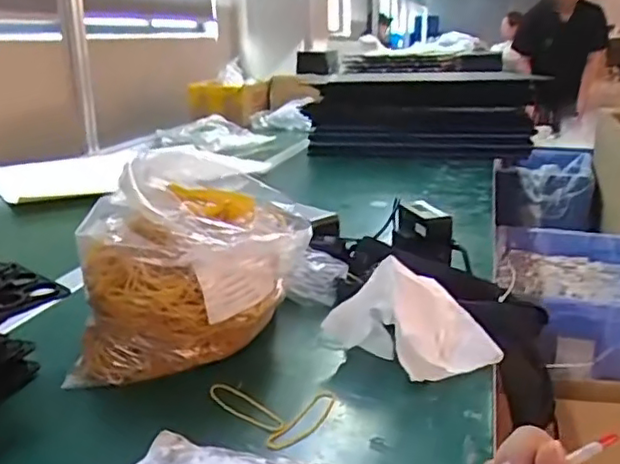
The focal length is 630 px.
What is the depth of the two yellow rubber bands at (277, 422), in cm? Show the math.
Endpoints: (209, 394), (334, 405)
Real span ≈ 9.6 cm
Apparent span = √((334 - 209)² + (405 - 394)²) = 125 px
Depth = focal length · real span / apparent span = 630 · 9.6 / 125 = 48.4 cm
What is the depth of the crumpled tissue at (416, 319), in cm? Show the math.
Endpoints: (363, 285), (499, 363)
Real span ≈ 13.2 cm
Apparent span = √((499 - 363)² + (363 - 285)²) = 157 px
Depth = focal length · real span / apparent span = 630 · 13.2 / 157 = 53.0 cm
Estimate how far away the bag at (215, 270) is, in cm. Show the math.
Endpoints: (82, 222), (338, 220)
Real span ≈ 23.4 cm
Apparent span = √((338 - 82)² + (222 - 220)²) = 256 px
Depth = focal length · real span / apparent span = 630 · 23.4 / 256 = 57.6 cm
